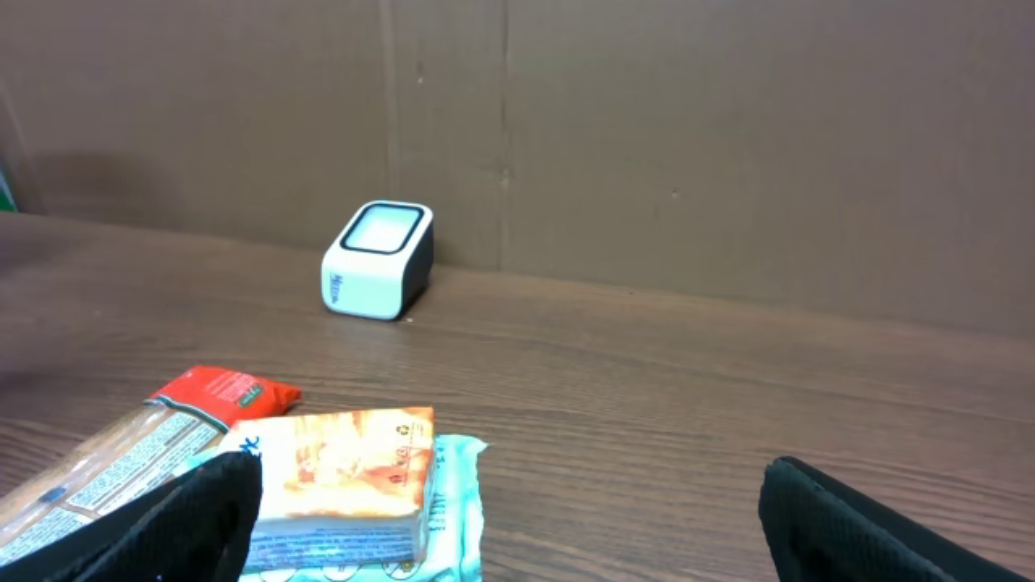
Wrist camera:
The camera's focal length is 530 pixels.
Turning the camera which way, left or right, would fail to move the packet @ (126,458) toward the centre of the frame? right
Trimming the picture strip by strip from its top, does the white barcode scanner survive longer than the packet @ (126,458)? no
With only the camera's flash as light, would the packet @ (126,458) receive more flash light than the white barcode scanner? yes
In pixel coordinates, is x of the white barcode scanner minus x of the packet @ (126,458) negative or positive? positive
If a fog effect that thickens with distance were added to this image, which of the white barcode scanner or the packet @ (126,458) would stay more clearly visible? the packet
